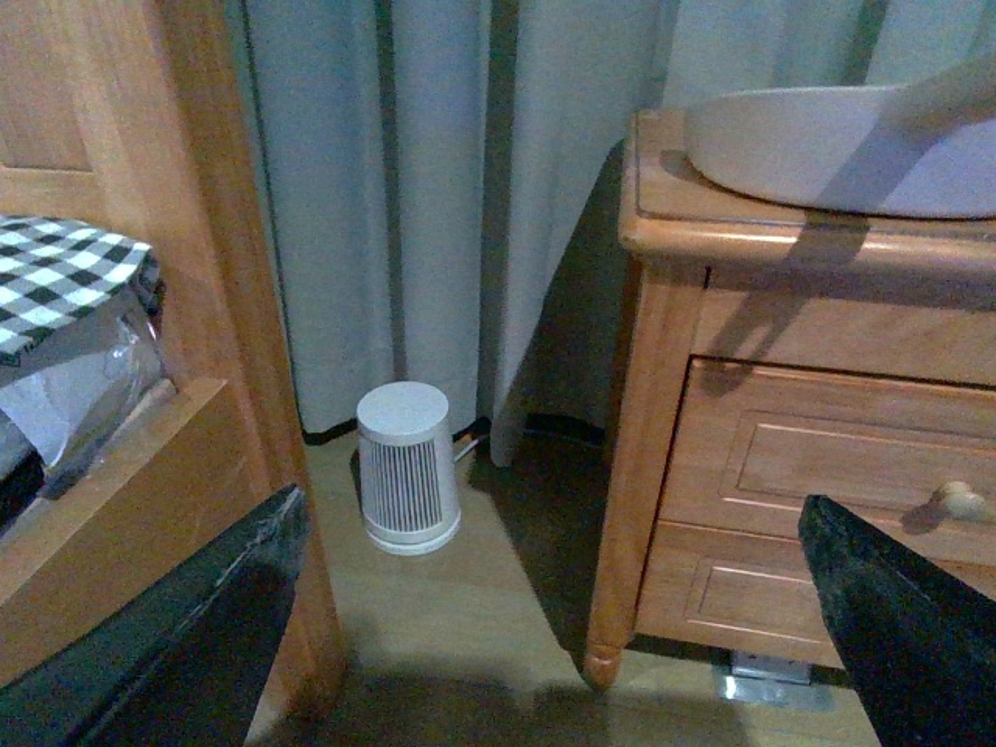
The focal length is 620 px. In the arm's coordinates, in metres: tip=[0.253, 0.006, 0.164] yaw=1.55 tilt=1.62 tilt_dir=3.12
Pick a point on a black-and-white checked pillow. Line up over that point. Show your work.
Black-and-white checked pillow: pixel (69, 287)
Where the gripper would land: below the picture
Offset right in the picture ≈ -0.207 m
Offset up in the picture ≈ 0.195 m
Picture right, in the arm's axes = (cos(yaw), sin(yaw)) = (cos(1.55), sin(1.55)) = (0.021, 1.000)
Picture up, in the arm's axes = (-sin(yaw), cos(yaw)) = (-1.000, 0.021)
Move = offset right * picture right + offset up * picture up = -0.207 * (0.021, 1.000) + 0.195 * (-1.000, 0.021) = (-0.199, -0.203) m
Target = tip + move = (0.253, 0.006) + (-0.199, -0.203) = (0.054, -0.197) m
Distance to move = sqrt((-0.199)^2 + (-0.203)^2) = 0.284 m
Lined up already (within 0.02 m)? 0.284 >= 0.02, so no
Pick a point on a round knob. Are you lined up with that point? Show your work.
Round knob: pixel (962, 501)
Where the gripper would land: below the picture
Offset right in the picture ≈ 0.308 m
Offset up in the picture ≈ 0.248 m
Picture right, in the arm's axes = (cos(yaw), sin(yaw)) = (cos(1.55), sin(1.55)) = (0.021, 1.000)
Picture up, in the arm's axes = (-sin(yaw), cos(yaw)) = (-1.000, 0.021)
Move = offset right * picture right + offset up * picture up = 0.308 * (0.021, 1.000) + 0.248 * (-1.000, 0.021) = (-0.242, 0.313) m
Target = tip + move = (0.253, 0.006) + (-0.242, 0.313) = (0.011, 0.319) m
Distance to move = sqrt((-0.242)^2 + 0.313^2) = 0.396 m
Lined up (within 0.02 m)? 0.396 >= 0.02, so no
